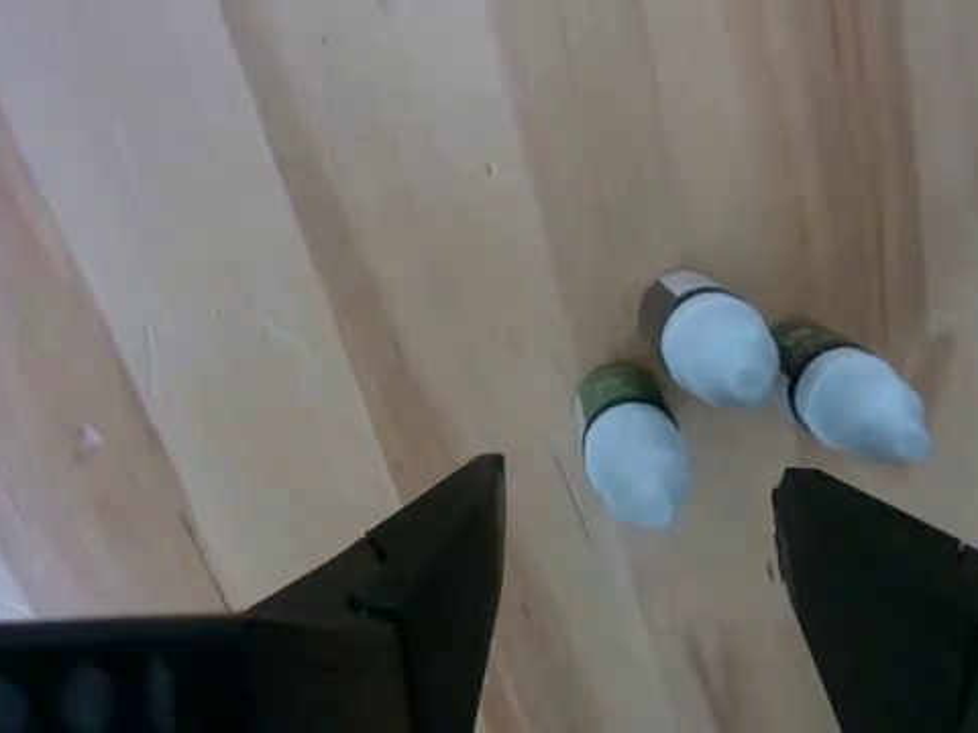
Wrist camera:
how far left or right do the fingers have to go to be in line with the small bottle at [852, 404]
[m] 0.033 metres right
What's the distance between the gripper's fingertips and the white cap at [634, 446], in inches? Roughly 0.3 inches
